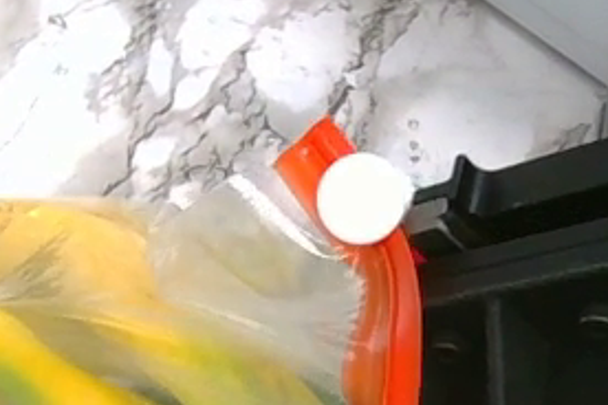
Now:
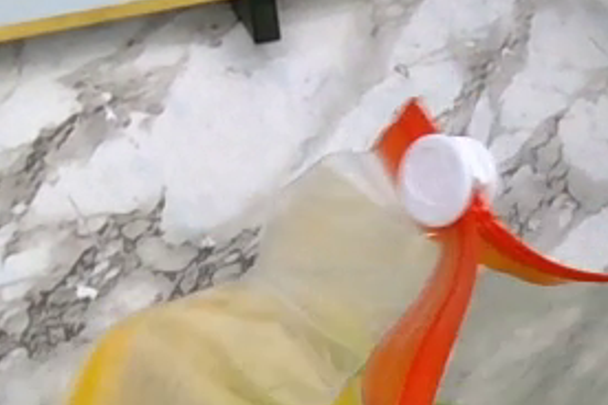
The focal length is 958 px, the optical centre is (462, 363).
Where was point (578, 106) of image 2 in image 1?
[263, 36]
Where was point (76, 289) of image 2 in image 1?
out of view
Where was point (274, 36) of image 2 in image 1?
out of view
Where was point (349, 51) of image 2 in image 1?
out of view
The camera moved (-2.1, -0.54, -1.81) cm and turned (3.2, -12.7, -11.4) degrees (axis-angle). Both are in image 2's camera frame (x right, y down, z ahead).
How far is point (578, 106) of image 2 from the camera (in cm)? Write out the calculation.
In image 1: (263, 36)
Lens distortion: small
With the camera's turn undone = (263, 36) rotated by (-3.2, 12.7, 11.4) degrees = (539, 88)
Disparity in x = 539 - 578 = -39 px
Pixels from centre = 539 - 462 = 77 px
Depth = (focal length * move right - pixels from centre * move ahead) / disparity = (958 * (-2.1) - 77 * (-1.81)) / (-39) = (-2011.8 - (-139.37)) / (-39) = -1872.43 / (-39) = 48.0 cm
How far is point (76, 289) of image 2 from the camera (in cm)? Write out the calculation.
In image 1: out of view, so can't triangulate
Estimated depth: about 40.1 cm
